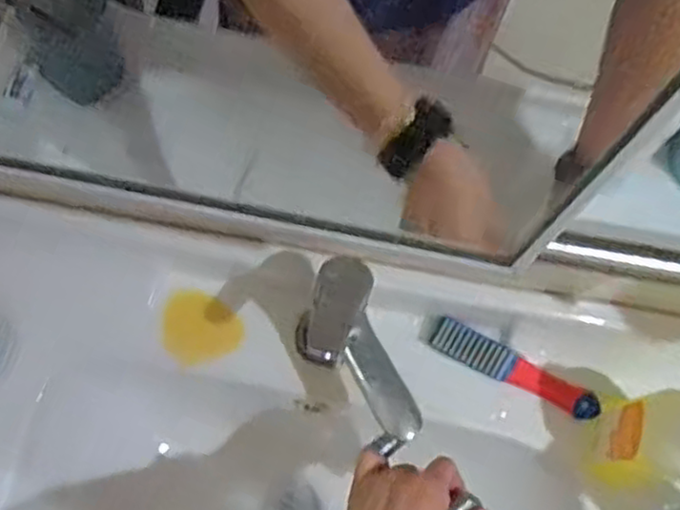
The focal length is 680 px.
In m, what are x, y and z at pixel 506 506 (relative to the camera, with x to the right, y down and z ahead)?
(0.146, 0.226, 0.609)

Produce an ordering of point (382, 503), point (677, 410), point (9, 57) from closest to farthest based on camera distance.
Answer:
point (382, 503)
point (677, 410)
point (9, 57)

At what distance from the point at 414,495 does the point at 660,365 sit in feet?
0.903

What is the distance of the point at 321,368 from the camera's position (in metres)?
0.611

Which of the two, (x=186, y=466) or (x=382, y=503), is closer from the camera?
(x=382, y=503)

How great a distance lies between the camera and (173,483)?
63.4 cm

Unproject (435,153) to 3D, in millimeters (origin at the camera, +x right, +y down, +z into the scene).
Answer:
(65, -71, 517)

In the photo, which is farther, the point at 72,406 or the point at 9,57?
the point at 9,57

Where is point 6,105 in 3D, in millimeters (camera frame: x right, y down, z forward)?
(-331, -147, 658)

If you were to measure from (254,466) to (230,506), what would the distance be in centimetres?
4.6

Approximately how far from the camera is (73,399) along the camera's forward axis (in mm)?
589

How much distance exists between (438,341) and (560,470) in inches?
5.95

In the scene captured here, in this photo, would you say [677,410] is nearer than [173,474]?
Yes

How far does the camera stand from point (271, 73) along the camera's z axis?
0.761 metres

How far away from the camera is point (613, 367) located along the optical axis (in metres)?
0.612

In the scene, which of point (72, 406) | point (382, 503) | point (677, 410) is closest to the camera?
point (382, 503)

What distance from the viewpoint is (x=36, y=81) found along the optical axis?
0.675m

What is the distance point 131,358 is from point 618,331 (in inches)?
16.90

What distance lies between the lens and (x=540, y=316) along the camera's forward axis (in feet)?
2.026

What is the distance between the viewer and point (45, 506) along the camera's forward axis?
57.1 cm

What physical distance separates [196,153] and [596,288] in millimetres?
426

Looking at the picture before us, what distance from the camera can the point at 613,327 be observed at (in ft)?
1.986

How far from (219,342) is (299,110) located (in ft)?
0.952
